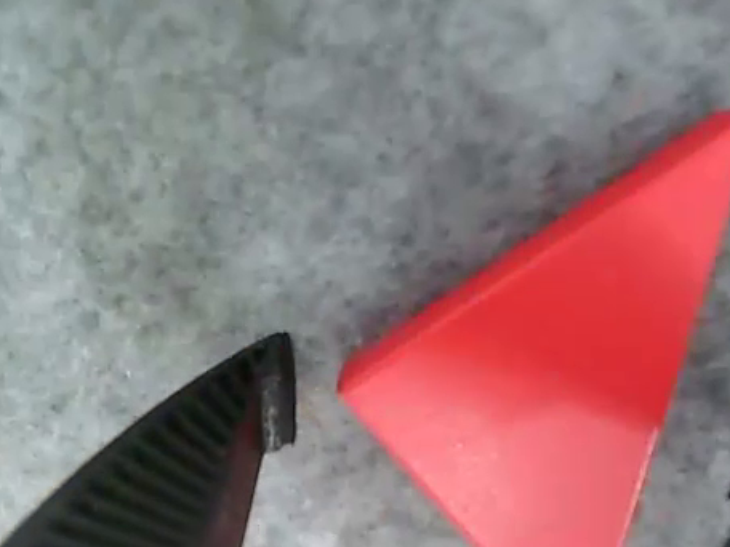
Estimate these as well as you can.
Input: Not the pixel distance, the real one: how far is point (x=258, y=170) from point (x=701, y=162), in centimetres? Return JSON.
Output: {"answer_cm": 6.4}
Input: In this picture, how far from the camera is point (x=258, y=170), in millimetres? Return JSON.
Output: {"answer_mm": 113}
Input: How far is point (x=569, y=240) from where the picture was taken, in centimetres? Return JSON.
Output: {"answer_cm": 10.3}
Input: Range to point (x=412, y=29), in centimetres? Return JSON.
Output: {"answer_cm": 10.3}
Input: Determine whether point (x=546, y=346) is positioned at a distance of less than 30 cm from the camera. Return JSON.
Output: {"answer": true}
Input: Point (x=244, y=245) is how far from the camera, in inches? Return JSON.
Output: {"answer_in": 4.6}
